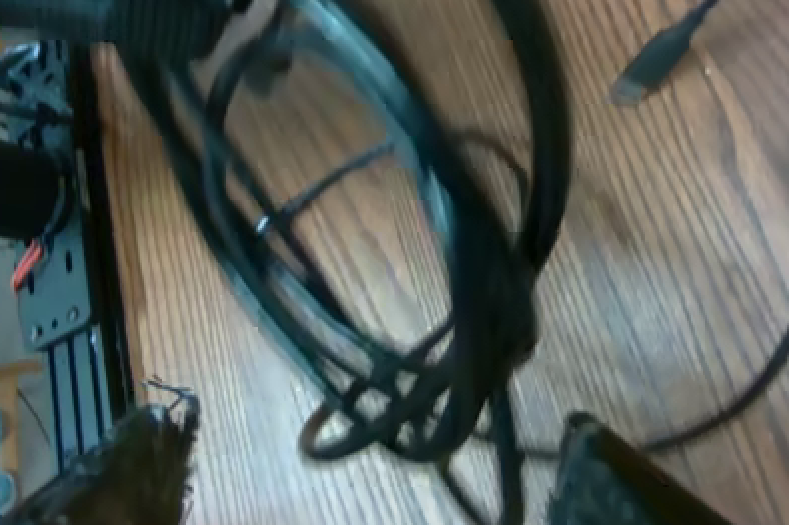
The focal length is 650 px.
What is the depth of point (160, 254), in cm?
41.5
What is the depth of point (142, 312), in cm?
41.4
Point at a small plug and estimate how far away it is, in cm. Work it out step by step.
Position in the image: (654, 64)
Endpoints: (620, 103), (696, 15)
Span in pixels = √((696 - 620)² + (103 - 15)²) = 116 px
Physical span ≈ 4.8 cm
Depth = focal length × physical span / span in pixels = 650 × 4.8 / 116 = 26.9 cm
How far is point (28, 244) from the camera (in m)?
0.43
